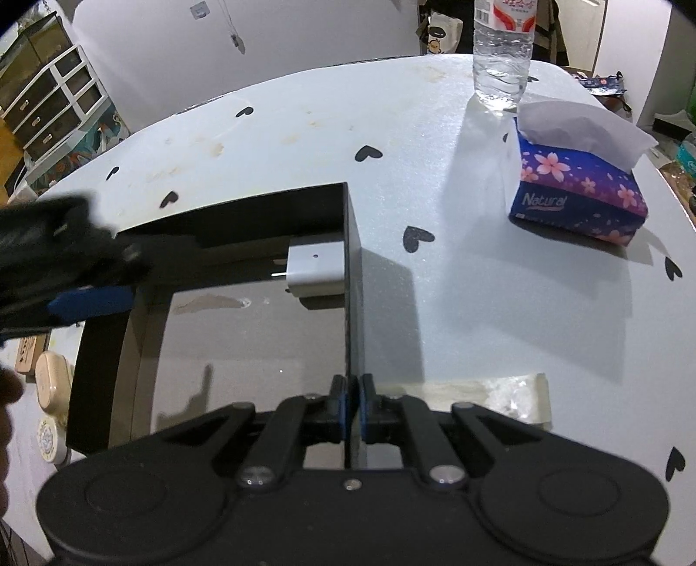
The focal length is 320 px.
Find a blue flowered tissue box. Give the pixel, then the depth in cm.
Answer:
(579, 187), 18.3 cm

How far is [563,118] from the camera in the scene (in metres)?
0.177

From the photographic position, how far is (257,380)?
21.4cm

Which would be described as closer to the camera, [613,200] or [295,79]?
[613,200]

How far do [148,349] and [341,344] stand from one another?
0.563 feet

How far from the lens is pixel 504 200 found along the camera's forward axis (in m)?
0.252

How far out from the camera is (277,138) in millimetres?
339

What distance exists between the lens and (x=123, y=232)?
0.200m

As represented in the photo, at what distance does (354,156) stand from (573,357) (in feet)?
0.871

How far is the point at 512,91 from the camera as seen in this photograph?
0.948 feet

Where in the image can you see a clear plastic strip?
[487, 392]

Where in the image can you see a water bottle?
(500, 52)

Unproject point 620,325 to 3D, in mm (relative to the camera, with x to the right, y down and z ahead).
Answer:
(204, 18, 187)

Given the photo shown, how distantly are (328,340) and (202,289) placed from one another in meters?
0.122

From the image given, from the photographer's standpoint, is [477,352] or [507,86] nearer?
[477,352]

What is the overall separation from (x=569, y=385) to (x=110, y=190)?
60.9cm

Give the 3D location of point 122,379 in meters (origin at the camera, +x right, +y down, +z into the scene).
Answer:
(-0.190, 0.063, 0.208)

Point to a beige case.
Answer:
[52, 381]

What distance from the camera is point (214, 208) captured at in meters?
0.202

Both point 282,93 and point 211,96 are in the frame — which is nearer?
point 282,93

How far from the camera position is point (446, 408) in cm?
18.8
